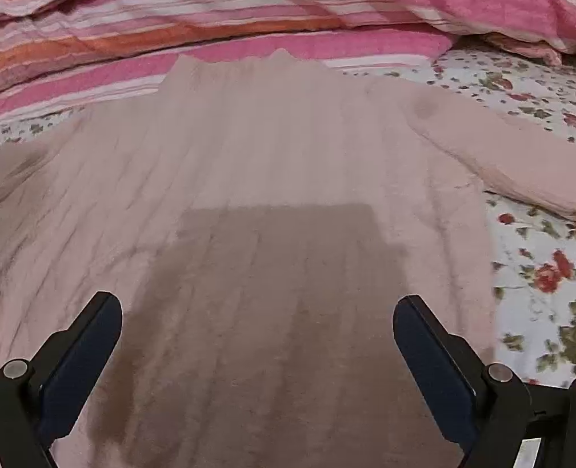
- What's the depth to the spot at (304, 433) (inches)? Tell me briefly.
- Approximately 4.4 inches.
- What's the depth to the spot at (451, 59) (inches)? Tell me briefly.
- Approximately 13.5 inches.
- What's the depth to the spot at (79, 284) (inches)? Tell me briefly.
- Approximately 6.4 inches.
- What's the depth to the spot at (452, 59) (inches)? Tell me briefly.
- Approximately 13.5 inches.
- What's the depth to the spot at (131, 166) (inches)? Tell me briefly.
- Approximately 9.3 inches.
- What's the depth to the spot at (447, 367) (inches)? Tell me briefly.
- Approximately 3.1 inches.
